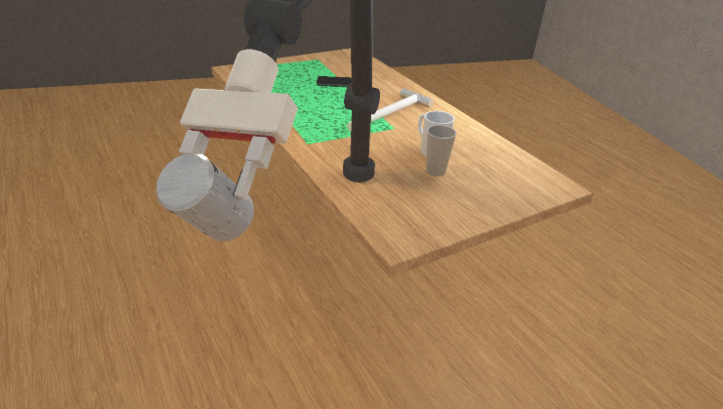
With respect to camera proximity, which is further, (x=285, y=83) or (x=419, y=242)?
(x=285, y=83)

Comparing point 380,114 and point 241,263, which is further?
point 241,263

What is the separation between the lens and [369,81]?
3.443 feet

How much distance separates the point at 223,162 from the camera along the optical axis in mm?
2785

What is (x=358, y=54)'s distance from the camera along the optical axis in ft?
3.286

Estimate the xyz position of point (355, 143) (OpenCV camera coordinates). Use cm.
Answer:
(-1.4, -13.3, 113.4)

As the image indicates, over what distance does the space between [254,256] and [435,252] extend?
1.328 metres

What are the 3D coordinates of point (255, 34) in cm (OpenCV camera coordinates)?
(-14.3, -22.9, 69.9)

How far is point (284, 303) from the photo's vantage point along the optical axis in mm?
1954

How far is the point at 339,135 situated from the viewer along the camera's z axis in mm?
1359

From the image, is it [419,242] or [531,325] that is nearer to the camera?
[419,242]

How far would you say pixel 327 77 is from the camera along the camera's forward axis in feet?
5.465

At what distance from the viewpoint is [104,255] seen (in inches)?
83.99

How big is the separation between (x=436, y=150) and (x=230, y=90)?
59.6 centimetres

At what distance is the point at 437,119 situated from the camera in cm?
129.7

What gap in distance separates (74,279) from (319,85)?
1.252 meters

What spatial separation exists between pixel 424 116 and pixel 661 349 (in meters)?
1.331
